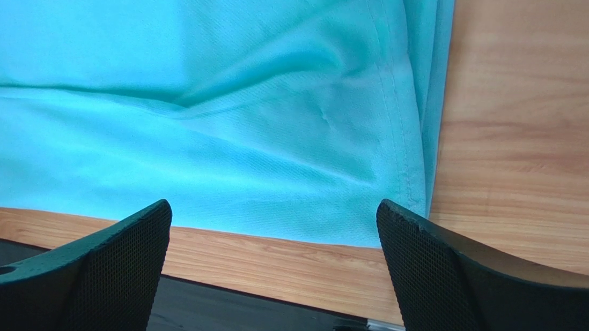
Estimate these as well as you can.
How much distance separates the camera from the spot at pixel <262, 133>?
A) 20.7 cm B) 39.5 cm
A)
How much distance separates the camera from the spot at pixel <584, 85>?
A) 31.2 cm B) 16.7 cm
B)
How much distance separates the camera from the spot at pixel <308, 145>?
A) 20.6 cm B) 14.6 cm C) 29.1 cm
A)
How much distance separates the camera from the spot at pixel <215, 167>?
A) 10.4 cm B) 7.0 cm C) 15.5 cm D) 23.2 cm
D)
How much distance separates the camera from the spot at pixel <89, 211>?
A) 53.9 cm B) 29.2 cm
B)
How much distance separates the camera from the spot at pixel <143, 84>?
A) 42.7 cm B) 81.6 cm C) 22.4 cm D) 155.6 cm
C)
